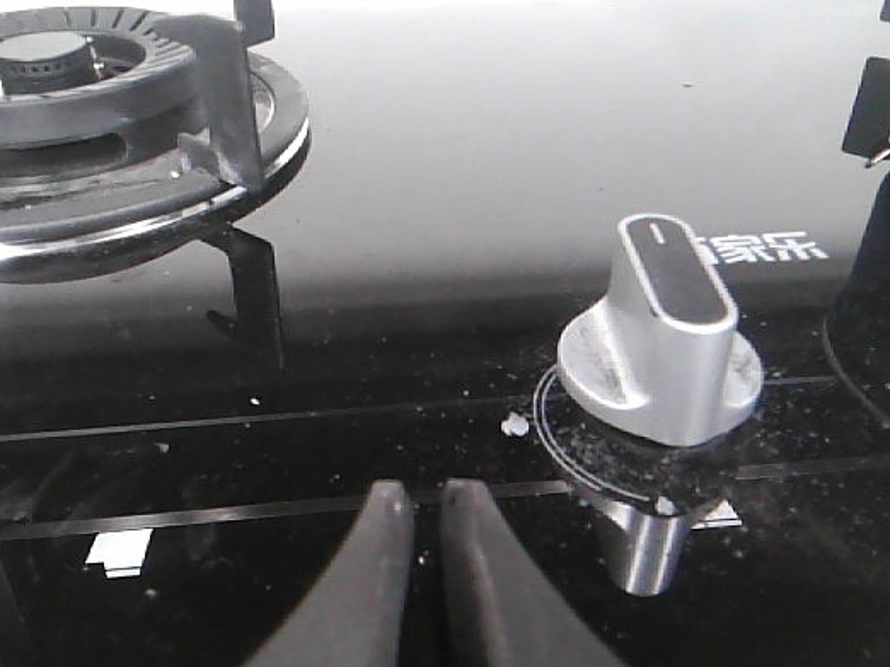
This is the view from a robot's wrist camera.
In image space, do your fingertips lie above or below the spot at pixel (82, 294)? Below.
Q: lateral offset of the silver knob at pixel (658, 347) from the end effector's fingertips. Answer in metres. Right 0.047 m.
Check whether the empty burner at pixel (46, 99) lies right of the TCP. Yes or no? No.
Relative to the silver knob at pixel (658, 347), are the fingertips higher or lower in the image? Lower.
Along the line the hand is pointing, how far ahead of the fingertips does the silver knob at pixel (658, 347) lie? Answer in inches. Roughly 2.1 in.
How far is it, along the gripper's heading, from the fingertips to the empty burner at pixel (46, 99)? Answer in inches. Roughly 7.8 in.
